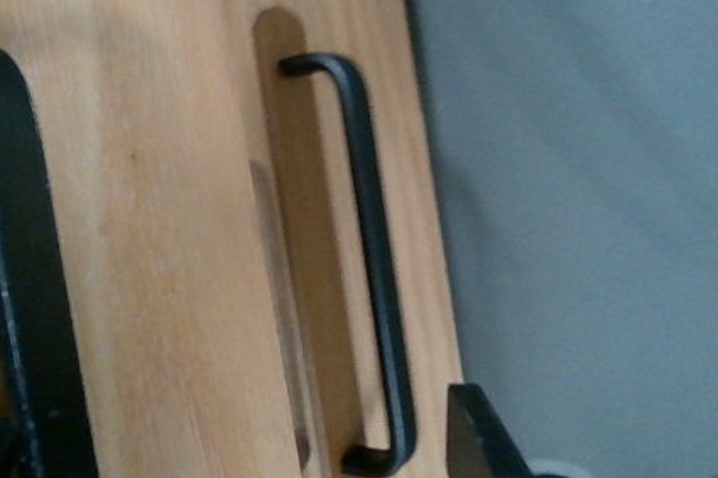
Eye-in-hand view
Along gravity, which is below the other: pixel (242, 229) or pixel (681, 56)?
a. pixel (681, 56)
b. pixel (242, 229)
a
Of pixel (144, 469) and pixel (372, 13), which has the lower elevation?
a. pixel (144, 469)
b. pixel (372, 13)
b
